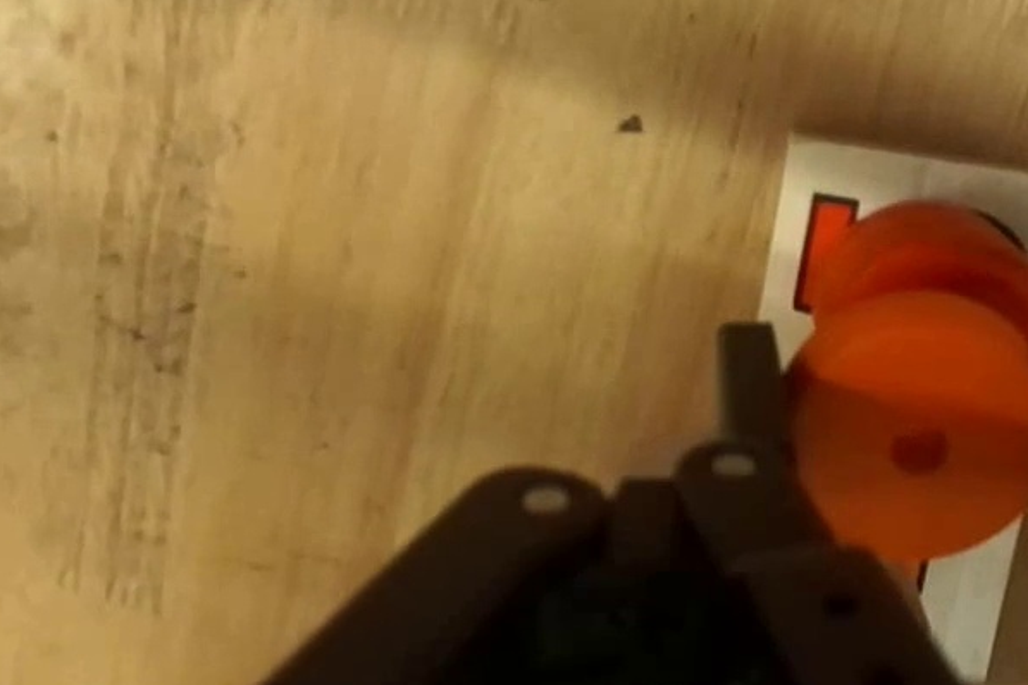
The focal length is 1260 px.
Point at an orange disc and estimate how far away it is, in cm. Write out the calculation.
Position in the image: (916, 384)
Opposite edges: (895, 293), (947, 553)
Span in the image = sqrt((947 - 895)^2 + (553 - 293)^2) = 265 px
Physical span ≈ 3.4 cm
Depth = focal length * physical span / span in the image = 1260 * 3.4 / 265 = 16.2 cm
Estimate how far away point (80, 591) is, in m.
0.253
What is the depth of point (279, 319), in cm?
23.9
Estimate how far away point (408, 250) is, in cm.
23.5
